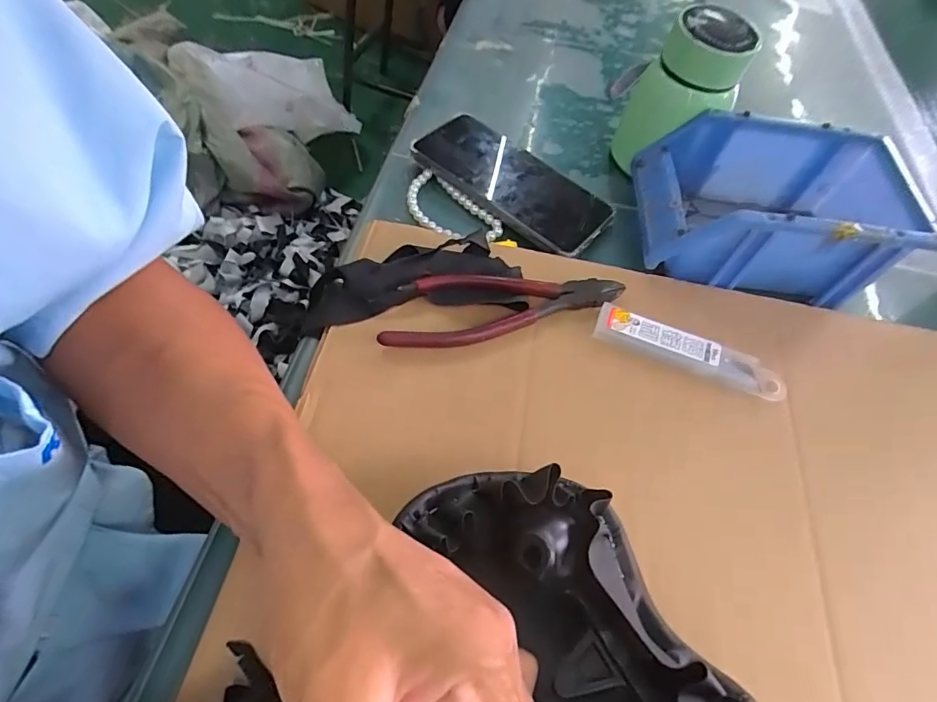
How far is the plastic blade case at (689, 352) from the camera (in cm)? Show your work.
Edge pixels: (597, 317), (785, 388)
True size parallel to the image plane ≈ 13.0 cm
Size in pixels = sqrt((785 - 597)^2 + (388 - 317)^2) = 201 px
Focal length ≈ 490 px
Distance = focal length * true size / size in pixels = 490 * 13.0 / 201 = 31.7 cm
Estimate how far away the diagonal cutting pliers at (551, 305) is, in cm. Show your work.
Edge pixels: (412, 289), (624, 289)
True size parallel to the image plane ≈ 14.0 cm
Size in pixels = 624 - 412 = 212 px
Distance = focal length * true size / size in pixels = 490 * 14.0 / 212 = 32.4 cm
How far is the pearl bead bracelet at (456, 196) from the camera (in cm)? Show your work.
Edge pixels: (412, 180), (496, 241)
True size parallel to the image plane ≈ 8.0 cm
Size in pixels = sqrt((496 - 412)^2 + (241 - 180)^2) = 104 px
Distance = focal length * true size / size in pixels = 490 * 8.0 / 104 = 37.7 cm
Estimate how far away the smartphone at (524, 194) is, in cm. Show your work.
Edge pixels: (431, 131), (594, 240)
True size parallel to the image plane ≈ 15.7 cm
Size in pixels = sqrt((594 - 431)^2 + (240 - 131)^2) = 196 px
Distance = focal length * true size / size in pixels = 490 * 15.7 / 196 = 39.2 cm
